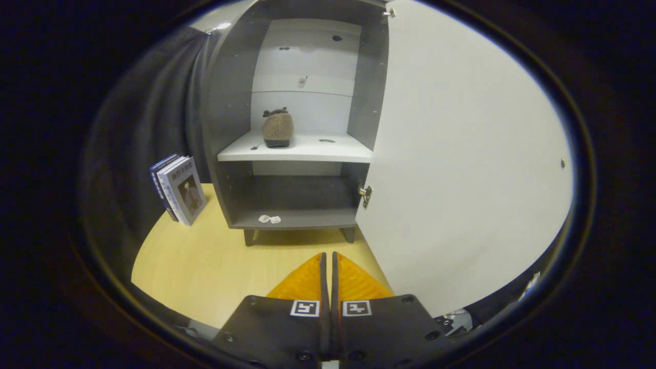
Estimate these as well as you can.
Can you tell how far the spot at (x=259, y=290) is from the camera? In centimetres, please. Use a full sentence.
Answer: The spot at (x=259, y=290) appears at a camera distance of 32.7 centimetres.
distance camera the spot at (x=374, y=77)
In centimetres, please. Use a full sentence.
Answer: The distance from the camera to the spot at (x=374, y=77) is 31.1 centimetres.
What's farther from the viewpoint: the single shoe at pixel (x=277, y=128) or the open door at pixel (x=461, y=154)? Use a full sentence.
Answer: Ranking the single shoe at pixel (x=277, y=128) and the open door at pixel (x=461, y=154) by depth, the farther comes out as the single shoe.
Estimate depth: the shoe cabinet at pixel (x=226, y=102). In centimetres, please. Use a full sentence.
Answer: The shoe cabinet at pixel (x=226, y=102) is at a depth of 26.5 centimetres.
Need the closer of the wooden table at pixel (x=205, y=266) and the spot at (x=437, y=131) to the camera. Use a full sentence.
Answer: Checking the wooden table at pixel (x=205, y=266) against the spot at (x=437, y=131), the one with less depth is the spot at (x=437, y=131).
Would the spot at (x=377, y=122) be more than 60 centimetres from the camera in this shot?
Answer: no
